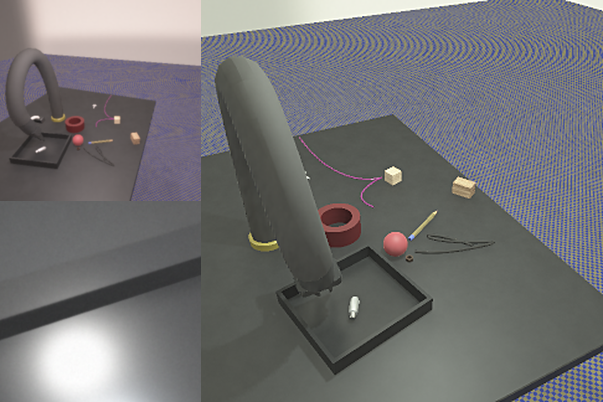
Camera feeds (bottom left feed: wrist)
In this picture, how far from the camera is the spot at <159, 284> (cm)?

12.5 centimeters

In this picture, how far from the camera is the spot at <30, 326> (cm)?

10.9 centimeters

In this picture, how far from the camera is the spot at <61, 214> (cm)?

13.3 centimeters

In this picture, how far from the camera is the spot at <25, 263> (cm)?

12.5 centimeters

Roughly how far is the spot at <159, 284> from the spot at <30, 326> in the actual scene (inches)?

1.6 inches

